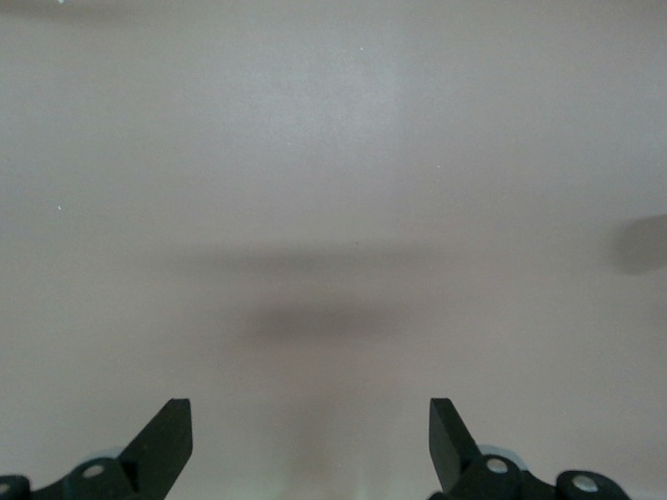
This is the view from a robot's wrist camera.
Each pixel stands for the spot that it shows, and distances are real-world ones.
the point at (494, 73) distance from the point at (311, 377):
481 mm
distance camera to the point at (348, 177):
525 mm
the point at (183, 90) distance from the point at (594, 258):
594 mm
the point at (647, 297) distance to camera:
584 mm
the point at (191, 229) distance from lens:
536 mm
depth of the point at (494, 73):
499 mm
